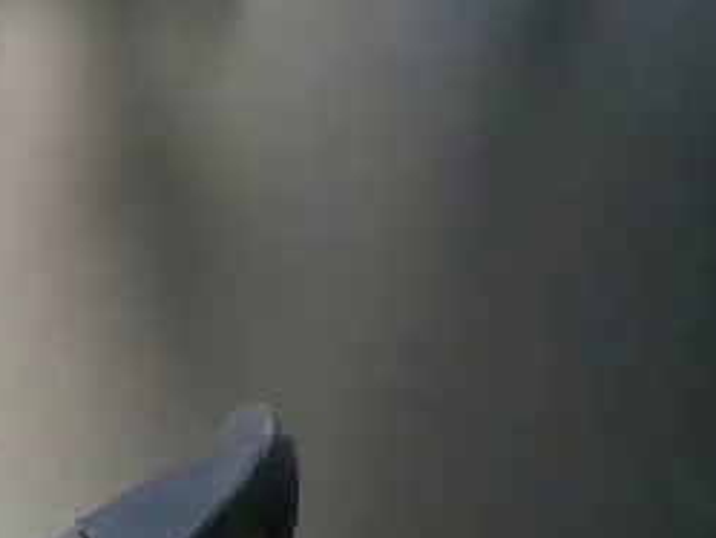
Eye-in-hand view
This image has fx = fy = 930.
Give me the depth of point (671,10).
0.480 metres
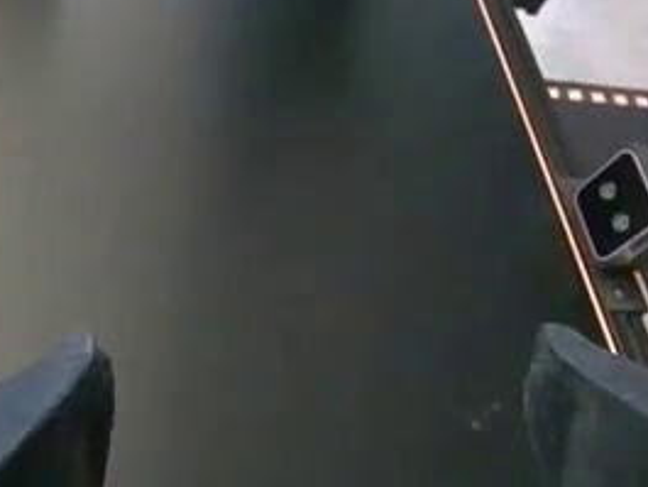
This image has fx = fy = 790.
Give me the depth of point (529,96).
0.473 metres
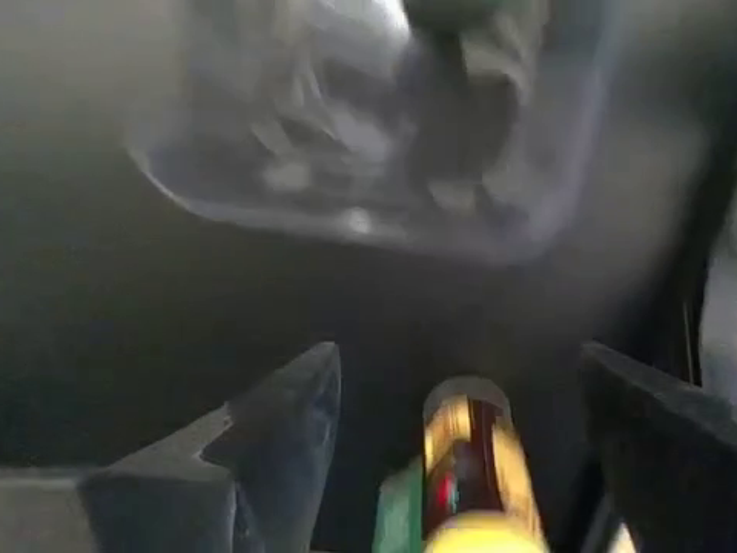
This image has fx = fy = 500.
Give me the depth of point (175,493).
0.048 metres
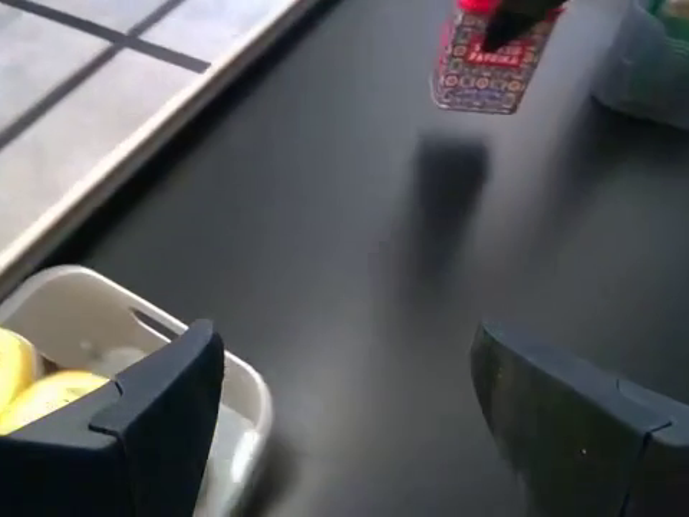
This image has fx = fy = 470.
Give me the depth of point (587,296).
0.322 metres
